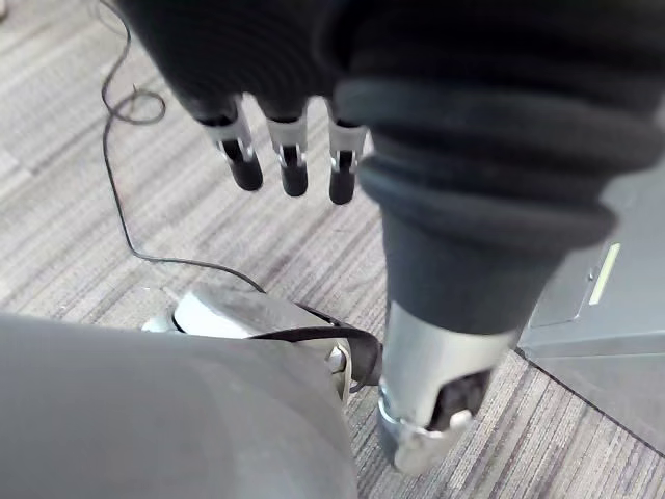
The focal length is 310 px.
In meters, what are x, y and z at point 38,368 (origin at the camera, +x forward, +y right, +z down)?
(0.077, -0.074, 0.028)

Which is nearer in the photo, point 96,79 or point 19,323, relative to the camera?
point 19,323

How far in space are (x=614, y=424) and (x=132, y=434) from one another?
628 millimetres

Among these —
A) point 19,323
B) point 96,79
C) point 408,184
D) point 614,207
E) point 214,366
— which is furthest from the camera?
point 96,79

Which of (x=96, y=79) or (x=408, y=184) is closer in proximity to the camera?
(x=408, y=184)

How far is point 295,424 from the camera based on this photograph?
0.127 meters

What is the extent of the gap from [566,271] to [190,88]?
1.666ft

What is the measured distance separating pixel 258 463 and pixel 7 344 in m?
0.078

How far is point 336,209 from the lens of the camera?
0.543m

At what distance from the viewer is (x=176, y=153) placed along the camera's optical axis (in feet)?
1.836

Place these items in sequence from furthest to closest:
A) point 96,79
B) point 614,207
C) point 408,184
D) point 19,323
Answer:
point 96,79, point 614,207, point 19,323, point 408,184

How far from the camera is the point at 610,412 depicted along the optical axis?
0.433m

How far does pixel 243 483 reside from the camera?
96 mm

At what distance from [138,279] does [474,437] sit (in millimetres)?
551

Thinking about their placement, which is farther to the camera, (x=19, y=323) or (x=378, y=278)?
(x=378, y=278)

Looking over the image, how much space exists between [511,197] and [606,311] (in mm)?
374

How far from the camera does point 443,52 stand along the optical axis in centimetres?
4.3

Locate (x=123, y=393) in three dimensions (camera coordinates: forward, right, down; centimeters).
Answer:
(8.8, -6.0, 3.8)

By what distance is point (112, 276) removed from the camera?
48.4 cm

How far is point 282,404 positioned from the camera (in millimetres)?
129

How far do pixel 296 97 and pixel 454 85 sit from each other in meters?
0.035

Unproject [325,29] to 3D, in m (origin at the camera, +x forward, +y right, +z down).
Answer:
(0.050, -0.002, -0.036)

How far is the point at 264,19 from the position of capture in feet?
0.169
